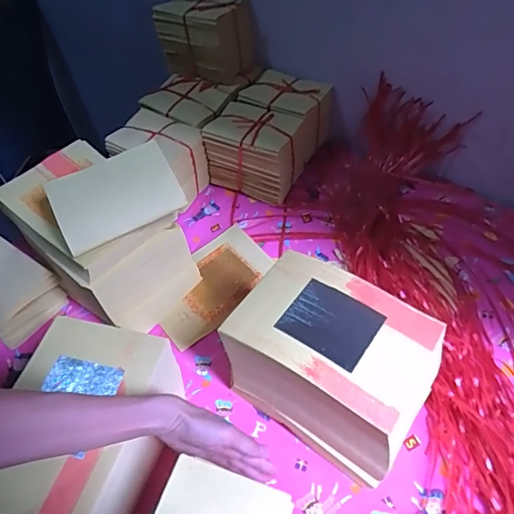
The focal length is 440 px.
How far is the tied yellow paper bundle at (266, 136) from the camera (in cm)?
89.5
